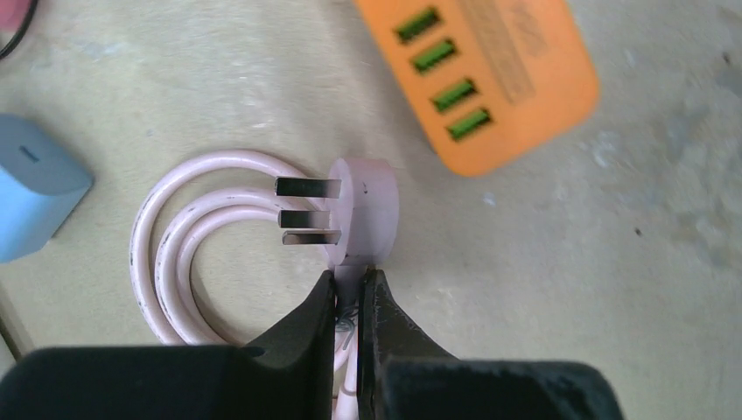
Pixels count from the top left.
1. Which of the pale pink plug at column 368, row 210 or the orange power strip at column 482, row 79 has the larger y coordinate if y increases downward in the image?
the pale pink plug
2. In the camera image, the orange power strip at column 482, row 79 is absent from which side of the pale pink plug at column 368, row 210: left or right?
left
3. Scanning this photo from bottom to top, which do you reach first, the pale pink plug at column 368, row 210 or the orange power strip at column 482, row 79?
the pale pink plug
